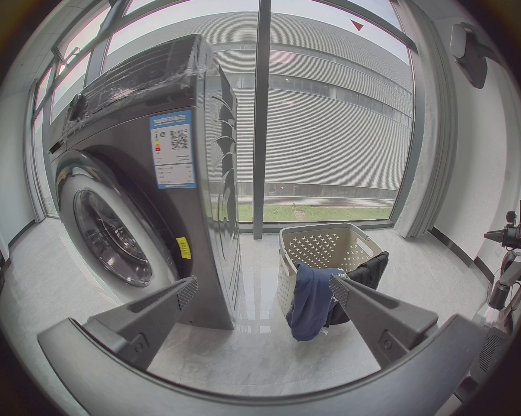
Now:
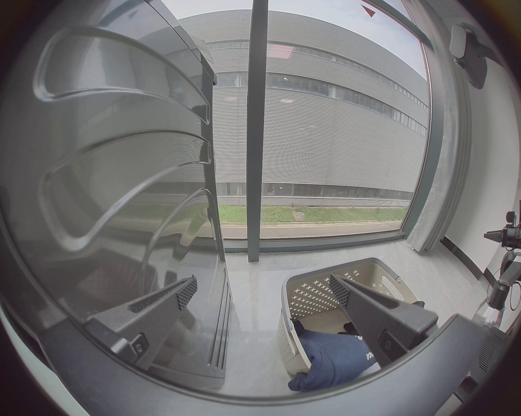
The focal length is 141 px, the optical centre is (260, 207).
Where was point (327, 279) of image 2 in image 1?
[313, 237]
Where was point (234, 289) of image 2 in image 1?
[243, 258]
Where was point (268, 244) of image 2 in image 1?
[270, 226]
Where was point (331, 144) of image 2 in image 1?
[319, 144]
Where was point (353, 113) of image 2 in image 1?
[338, 119]
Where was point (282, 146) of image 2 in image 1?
[281, 146]
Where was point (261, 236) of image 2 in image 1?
[264, 219]
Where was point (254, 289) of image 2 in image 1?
[258, 258]
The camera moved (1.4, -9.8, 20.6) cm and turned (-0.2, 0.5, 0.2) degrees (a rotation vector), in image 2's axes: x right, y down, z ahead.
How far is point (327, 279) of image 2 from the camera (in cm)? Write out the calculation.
Match in image 1: (313, 237)
Lens distortion: too large to triangulate
Depth by eye ~ 38.8 cm
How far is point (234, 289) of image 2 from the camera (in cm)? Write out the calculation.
Match in image 1: (243, 258)
Lens distortion: too large to triangulate
Depth by eye ~ 65.5 cm
